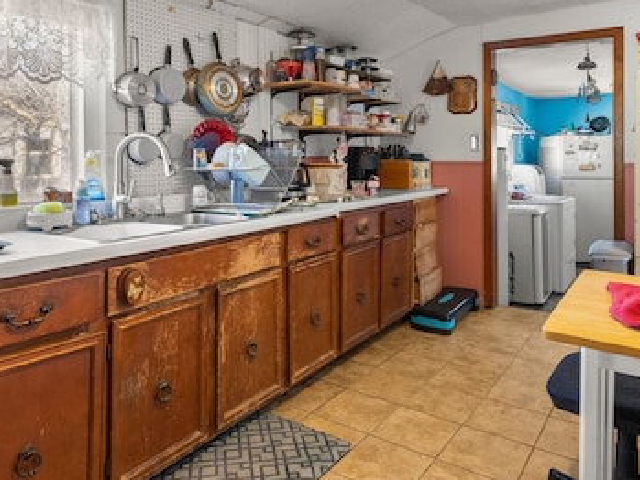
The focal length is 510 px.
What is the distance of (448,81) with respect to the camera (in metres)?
3.94

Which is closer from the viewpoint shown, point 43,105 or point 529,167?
point 43,105

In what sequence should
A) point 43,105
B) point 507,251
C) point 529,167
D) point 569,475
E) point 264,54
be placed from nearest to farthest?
1. point 569,475
2. point 43,105
3. point 264,54
4. point 507,251
5. point 529,167

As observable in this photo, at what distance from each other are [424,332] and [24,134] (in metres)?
2.61

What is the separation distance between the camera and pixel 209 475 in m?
2.05

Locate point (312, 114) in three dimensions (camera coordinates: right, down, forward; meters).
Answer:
(-0.04, -0.85, 3.34)

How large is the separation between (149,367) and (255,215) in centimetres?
84

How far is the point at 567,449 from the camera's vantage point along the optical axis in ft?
7.04

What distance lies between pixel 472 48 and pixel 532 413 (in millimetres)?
2717

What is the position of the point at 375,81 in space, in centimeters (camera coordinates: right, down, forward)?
(45, -130, 398)

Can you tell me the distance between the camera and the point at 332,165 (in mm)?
3072

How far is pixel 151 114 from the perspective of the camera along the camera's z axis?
261 centimetres

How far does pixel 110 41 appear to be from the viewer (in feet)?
7.93

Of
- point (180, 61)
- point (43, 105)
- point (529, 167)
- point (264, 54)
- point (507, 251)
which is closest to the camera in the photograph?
point (43, 105)

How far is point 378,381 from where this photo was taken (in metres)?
2.80

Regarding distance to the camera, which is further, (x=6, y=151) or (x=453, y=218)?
(x=453, y=218)

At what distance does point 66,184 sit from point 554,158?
5696 millimetres

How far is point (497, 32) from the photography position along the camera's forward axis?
3.71 metres

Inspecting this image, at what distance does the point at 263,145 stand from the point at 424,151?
1.66 metres

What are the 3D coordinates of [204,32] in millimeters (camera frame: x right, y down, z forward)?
(-657, -1201, 2829)

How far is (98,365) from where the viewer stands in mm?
1700

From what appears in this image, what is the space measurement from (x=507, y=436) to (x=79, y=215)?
6.77 ft

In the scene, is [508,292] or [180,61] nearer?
[180,61]
